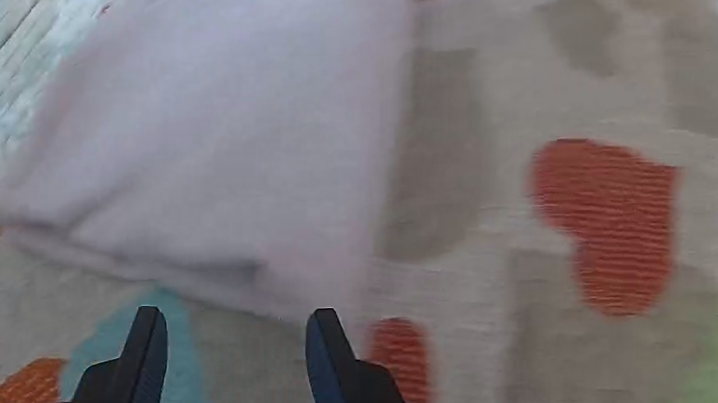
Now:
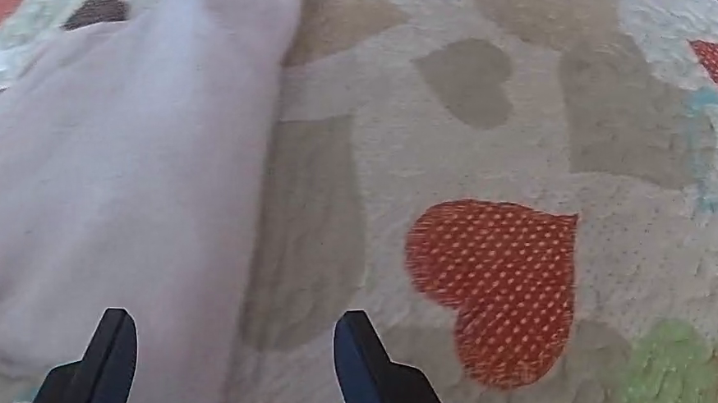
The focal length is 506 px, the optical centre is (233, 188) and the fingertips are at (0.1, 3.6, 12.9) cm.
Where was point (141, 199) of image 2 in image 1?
[272, 112]
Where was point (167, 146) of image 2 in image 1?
[298, 65]
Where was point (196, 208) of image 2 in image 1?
[330, 123]
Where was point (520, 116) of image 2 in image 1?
[628, 71]
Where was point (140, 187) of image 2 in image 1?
[270, 102]
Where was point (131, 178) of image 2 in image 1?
[261, 93]
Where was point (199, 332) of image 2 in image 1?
[334, 241]
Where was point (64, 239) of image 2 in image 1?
[187, 147]
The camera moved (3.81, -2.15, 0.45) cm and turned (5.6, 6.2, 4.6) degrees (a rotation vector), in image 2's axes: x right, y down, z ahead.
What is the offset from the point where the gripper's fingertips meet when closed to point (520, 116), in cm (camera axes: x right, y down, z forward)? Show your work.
Match in image 1: (628, 71)
Lens distortion: too large to triangulate
Depth by eye ≈ 24.7 cm
Right of the camera ≈ 16.0 cm
Down from the camera ≈ -4.0 cm
Offset = (right, down, depth) - fingertips = (16.0, -4.0, 24.7) - (0.1, 3.6, 12.9) = (15.9, -7.6, 11.8) cm
Between the fingers? no
